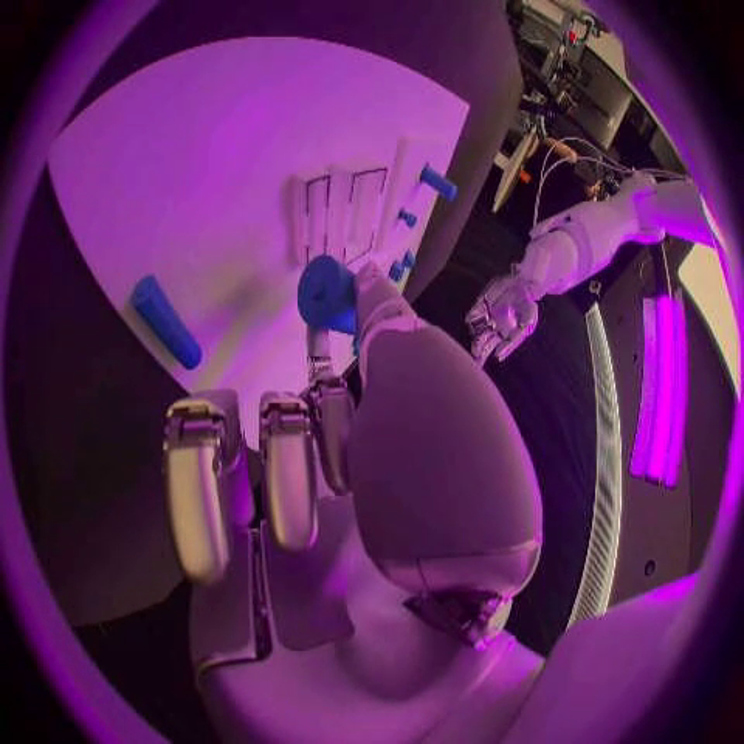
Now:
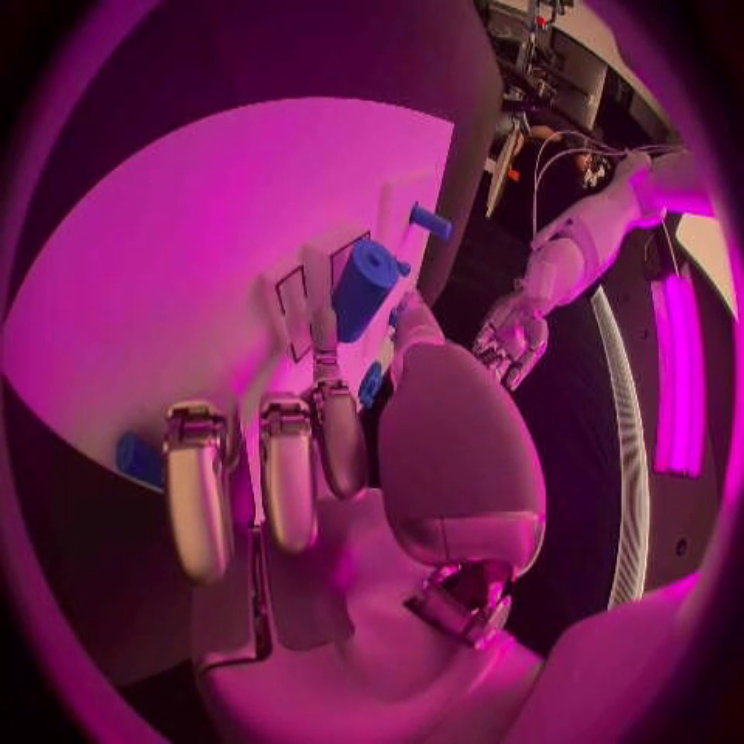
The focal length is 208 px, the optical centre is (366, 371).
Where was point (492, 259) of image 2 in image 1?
[493, 253]
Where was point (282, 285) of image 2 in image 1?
[311, 186]
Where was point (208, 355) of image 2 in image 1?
[234, 232]
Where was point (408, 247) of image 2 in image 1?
[417, 201]
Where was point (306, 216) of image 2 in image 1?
[336, 139]
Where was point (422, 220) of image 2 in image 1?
[432, 181]
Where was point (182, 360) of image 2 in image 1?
[210, 227]
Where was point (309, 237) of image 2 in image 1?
[335, 159]
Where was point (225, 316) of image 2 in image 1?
[256, 201]
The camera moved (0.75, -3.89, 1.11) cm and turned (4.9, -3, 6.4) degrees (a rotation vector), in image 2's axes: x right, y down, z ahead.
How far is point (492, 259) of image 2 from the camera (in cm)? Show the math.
Same point in image 1: (493, 253)
Lens distortion: too large to triangulate
Depth by eye ≈ 136.8 cm
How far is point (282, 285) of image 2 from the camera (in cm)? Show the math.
Same point in image 1: (311, 186)
Lens distortion: too large to triangulate
Depth by eye ≈ 9.9 cm
